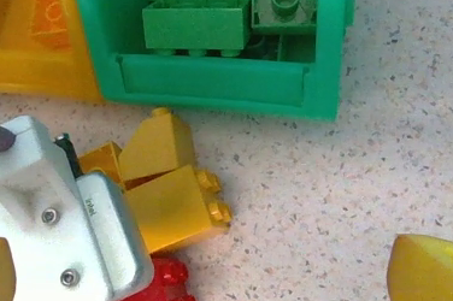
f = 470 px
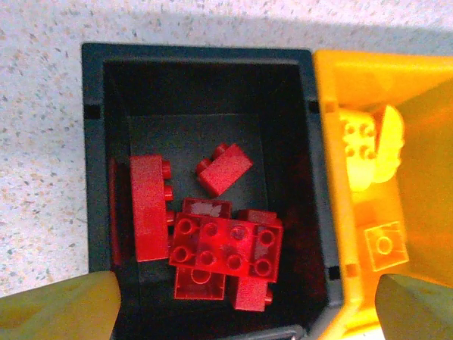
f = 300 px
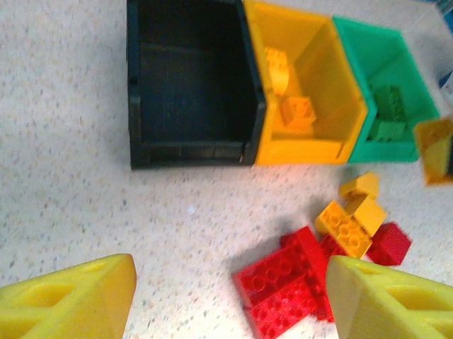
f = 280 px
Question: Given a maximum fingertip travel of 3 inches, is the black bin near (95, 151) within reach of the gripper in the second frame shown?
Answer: No

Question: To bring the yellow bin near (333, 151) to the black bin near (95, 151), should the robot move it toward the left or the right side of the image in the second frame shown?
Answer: Left

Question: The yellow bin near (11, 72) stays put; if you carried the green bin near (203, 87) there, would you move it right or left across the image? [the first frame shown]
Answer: Left

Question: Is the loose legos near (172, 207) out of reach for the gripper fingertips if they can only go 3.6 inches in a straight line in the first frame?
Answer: Yes

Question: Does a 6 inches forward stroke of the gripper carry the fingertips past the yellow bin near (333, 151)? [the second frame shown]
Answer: Yes

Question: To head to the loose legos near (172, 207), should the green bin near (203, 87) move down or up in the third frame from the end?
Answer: Down

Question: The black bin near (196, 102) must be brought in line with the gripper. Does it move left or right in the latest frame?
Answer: Right

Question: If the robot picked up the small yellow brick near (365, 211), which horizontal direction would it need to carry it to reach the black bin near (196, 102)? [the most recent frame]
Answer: Left

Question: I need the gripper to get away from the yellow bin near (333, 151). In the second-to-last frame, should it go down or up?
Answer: Down

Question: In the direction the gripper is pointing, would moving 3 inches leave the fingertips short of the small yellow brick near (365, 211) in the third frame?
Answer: Yes

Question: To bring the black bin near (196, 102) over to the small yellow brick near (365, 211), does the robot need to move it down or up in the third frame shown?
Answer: Down

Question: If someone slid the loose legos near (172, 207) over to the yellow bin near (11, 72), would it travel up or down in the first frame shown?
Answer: Up

